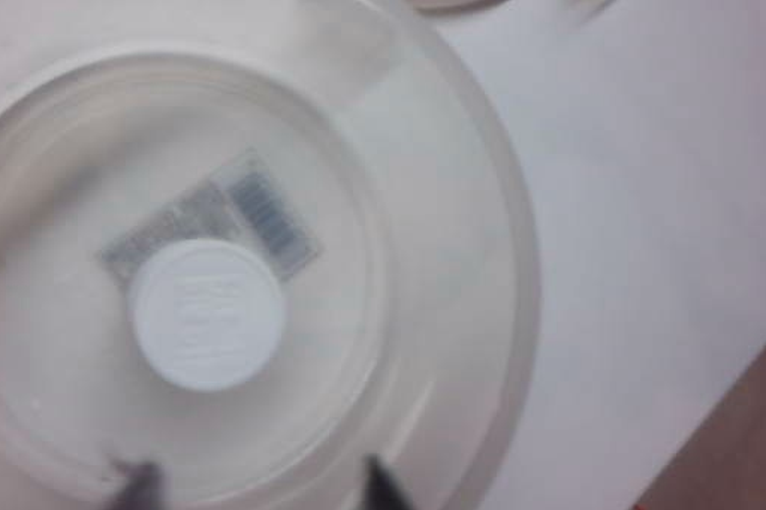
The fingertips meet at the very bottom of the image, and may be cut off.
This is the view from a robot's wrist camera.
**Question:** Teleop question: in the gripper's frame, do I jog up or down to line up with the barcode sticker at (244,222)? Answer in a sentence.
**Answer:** In the end effector's frame, the vertical direction toward the barcode sticker at (244,222) is down.

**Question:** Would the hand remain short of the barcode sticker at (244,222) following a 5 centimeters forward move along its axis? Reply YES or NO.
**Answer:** YES.

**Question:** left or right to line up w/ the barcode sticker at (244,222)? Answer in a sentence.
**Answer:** The barcode sticker at (244,222) lies to the gripper's left.

